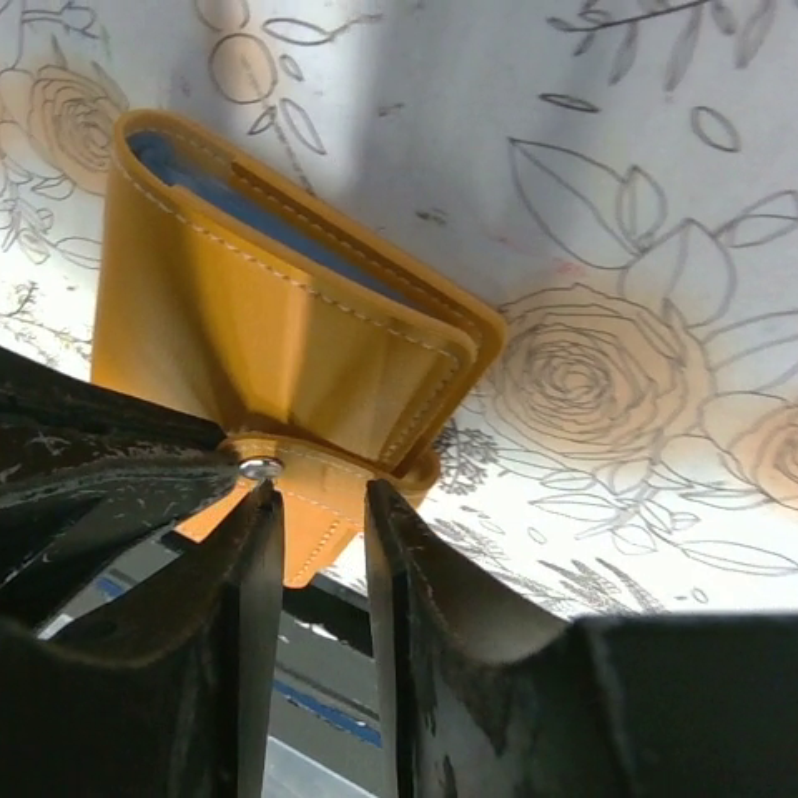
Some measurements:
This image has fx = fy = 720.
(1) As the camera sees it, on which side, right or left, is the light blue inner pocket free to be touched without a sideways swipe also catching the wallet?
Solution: Left.
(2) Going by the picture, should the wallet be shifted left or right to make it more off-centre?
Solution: Left.
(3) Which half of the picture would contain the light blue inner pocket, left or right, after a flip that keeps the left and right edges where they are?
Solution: Left.
